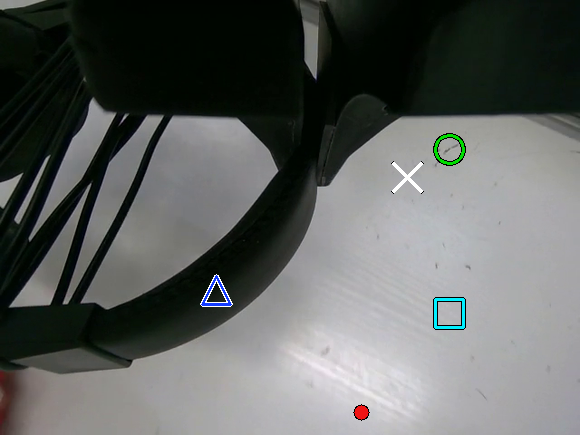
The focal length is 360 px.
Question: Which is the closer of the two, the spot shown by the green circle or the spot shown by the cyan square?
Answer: the spot shown by the cyan square

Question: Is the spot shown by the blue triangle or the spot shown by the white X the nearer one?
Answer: the spot shown by the blue triangle

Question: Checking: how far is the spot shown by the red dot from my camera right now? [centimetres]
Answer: about 24.8 centimeters

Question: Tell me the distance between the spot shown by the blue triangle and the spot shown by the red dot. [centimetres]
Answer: about 21.4 centimeters

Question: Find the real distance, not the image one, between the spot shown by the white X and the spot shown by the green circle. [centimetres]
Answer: about 5.0 centimeters

